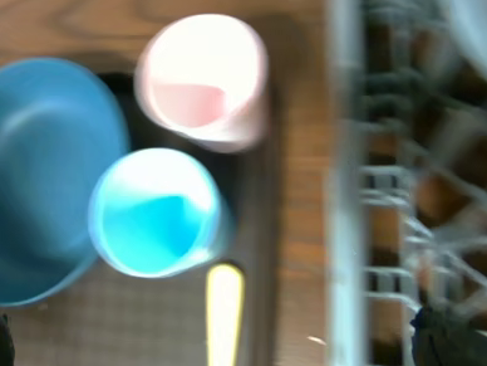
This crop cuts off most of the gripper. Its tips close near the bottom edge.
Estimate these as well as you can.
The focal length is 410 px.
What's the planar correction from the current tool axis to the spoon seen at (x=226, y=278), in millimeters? right: 15 mm and down: 105 mm
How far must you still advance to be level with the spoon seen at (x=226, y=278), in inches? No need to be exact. 7 in
